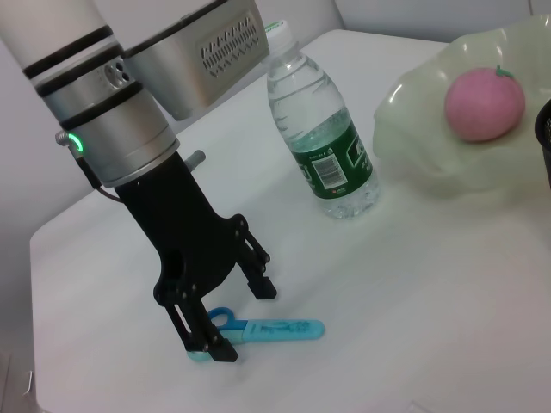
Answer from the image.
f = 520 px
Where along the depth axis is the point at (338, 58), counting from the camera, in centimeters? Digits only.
77.5
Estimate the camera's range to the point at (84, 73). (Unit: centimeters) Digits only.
28.9
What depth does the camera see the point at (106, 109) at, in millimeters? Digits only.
299
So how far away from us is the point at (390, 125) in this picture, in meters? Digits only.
0.480
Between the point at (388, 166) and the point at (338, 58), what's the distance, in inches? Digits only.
12.7
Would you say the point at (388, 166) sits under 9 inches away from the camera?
No.
